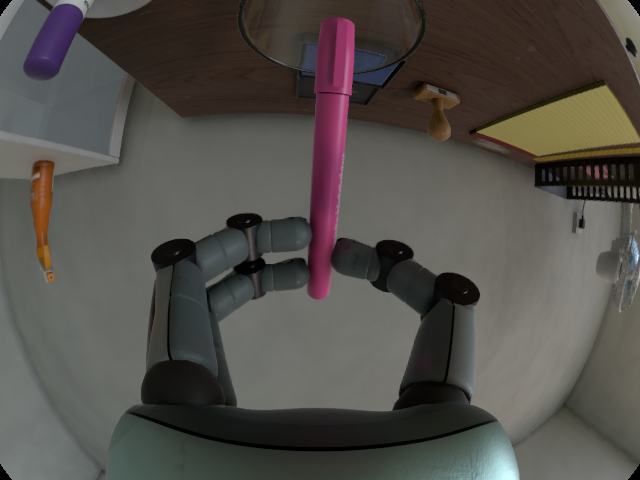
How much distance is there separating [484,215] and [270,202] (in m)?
0.502

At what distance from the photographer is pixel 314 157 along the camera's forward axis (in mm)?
88

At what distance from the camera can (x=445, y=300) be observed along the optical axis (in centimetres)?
7.4

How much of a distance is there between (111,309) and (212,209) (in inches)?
15.20

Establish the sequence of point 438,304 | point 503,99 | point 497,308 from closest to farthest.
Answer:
1. point 438,304
2. point 503,99
3. point 497,308

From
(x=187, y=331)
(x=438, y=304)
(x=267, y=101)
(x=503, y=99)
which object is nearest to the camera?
(x=187, y=331)

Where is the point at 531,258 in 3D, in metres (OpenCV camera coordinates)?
(0.669, 0.058, 0.531)

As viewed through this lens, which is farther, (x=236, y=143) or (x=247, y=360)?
(x=247, y=360)

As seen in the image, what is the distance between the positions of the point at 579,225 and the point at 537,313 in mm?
418

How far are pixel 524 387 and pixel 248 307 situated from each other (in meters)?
1.270

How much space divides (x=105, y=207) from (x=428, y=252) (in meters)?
0.732

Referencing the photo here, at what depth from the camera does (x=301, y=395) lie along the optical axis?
0.486 metres

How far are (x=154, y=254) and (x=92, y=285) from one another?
24.14 inches

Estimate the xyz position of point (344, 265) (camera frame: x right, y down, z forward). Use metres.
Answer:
(0.011, 0.011, 0.104)

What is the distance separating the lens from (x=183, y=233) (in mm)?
406

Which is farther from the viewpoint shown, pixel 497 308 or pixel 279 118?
pixel 497 308

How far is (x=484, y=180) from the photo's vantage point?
47.1 cm

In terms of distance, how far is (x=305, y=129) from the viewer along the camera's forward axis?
0.409 meters

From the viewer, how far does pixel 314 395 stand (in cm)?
49.1

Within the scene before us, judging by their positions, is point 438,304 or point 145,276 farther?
point 145,276

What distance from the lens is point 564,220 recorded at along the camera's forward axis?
1.788 ft

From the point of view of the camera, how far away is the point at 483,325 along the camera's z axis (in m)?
0.532

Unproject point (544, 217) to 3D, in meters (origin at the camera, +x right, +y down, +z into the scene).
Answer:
(0.738, -0.074, 0.522)
